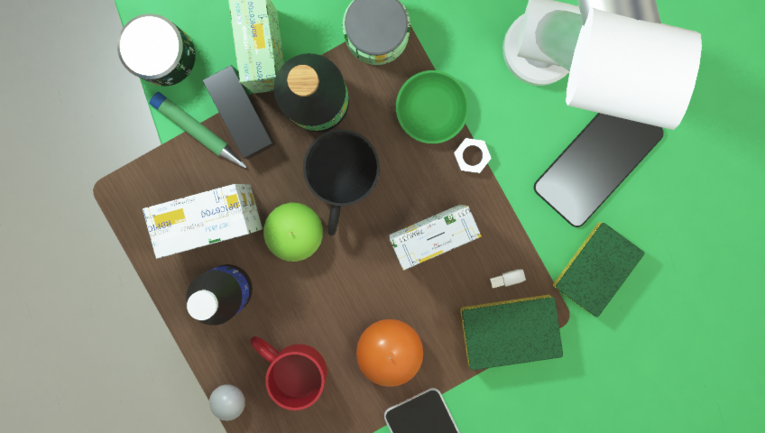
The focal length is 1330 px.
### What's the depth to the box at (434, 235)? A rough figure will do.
5 feet

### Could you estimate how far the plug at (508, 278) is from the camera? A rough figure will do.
5 feet

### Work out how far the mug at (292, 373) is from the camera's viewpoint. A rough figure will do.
5 feet

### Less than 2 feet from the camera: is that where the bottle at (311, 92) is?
no

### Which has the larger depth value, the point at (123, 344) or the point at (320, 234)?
the point at (123, 344)

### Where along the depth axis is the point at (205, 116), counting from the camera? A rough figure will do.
5 feet

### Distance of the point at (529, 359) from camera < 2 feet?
no

